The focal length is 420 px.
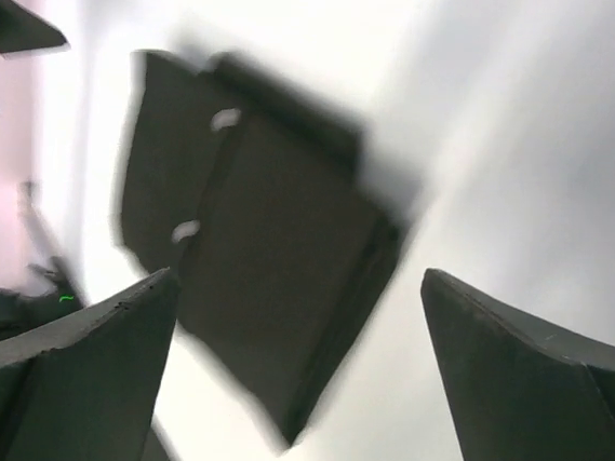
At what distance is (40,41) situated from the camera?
34.8cm

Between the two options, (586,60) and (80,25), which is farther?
(80,25)

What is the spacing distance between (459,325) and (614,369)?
56 millimetres

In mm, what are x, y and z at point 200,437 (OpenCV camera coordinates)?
(-117, 225, 455)

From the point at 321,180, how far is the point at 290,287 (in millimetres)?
75

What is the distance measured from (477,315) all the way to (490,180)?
12.3 cm

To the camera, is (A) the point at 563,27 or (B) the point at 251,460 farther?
(B) the point at 251,460

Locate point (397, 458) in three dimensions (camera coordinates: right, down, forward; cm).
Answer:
(5.7, 14.6, 27.2)

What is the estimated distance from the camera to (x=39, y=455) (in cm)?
7.3

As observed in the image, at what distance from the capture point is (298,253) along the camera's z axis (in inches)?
10.63

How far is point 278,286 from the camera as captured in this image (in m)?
0.29

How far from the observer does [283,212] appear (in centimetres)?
27.4

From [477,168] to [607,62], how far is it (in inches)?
2.66

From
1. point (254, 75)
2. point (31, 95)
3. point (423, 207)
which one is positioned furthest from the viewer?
point (31, 95)

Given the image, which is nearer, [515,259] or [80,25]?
[515,259]

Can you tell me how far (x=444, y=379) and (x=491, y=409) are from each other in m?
0.03

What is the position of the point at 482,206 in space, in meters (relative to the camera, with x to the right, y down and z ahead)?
(0.088, -0.012, 0.213)

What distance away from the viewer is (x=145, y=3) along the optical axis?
0.40 m

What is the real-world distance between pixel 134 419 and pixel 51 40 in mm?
360

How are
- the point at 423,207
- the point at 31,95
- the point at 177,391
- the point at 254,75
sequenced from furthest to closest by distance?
the point at 31,95, the point at 177,391, the point at 254,75, the point at 423,207

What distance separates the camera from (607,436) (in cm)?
6.2

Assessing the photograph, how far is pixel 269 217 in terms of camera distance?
282mm

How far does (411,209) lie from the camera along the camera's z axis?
241mm
